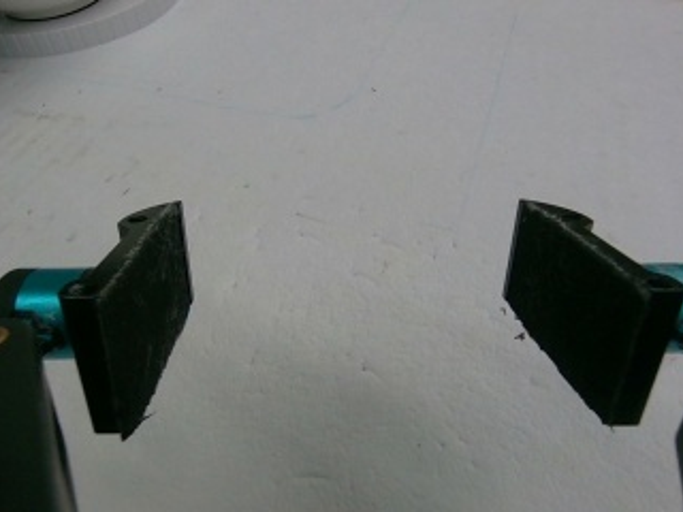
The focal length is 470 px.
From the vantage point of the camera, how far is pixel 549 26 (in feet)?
0.995

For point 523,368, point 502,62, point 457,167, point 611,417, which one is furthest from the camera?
point 502,62

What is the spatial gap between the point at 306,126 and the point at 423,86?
0.073 metres

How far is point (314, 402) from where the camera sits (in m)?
0.146

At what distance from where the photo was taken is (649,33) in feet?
0.965

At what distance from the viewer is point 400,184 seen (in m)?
0.210

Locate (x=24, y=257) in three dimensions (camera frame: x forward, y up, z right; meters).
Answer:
(0.187, 0.000, -0.134)

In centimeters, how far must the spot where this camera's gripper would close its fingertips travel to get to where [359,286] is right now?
6.2

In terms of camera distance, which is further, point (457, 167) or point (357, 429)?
point (457, 167)

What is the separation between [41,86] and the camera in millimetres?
277

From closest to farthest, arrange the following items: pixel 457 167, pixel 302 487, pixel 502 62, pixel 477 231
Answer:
pixel 302 487 → pixel 477 231 → pixel 457 167 → pixel 502 62

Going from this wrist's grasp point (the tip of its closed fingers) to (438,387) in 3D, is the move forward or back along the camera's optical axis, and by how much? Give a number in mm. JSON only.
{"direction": "forward", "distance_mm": 36}

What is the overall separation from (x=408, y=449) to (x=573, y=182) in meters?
0.140

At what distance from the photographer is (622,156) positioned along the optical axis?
8.65 inches

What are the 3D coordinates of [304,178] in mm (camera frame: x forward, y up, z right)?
(215, 36, -18)

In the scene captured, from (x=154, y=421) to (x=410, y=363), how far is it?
8.4 cm

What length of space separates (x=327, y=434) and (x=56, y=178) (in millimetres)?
183

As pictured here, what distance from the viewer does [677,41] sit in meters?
0.286

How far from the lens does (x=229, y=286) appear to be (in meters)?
0.175

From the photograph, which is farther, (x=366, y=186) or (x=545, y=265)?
(x=366, y=186)

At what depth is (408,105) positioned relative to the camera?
250mm

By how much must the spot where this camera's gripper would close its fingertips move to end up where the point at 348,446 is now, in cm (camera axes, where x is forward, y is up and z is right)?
(2.5, -5.0, 0.1)

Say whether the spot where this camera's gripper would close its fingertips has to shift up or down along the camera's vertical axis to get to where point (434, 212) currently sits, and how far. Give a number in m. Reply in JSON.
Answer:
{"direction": "up", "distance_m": 0.025}

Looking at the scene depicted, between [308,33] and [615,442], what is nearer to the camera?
[615,442]

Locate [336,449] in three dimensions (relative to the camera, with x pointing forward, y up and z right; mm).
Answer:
(137, -57, -2)

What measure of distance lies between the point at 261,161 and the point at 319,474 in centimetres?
14.6

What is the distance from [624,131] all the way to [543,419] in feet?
0.526
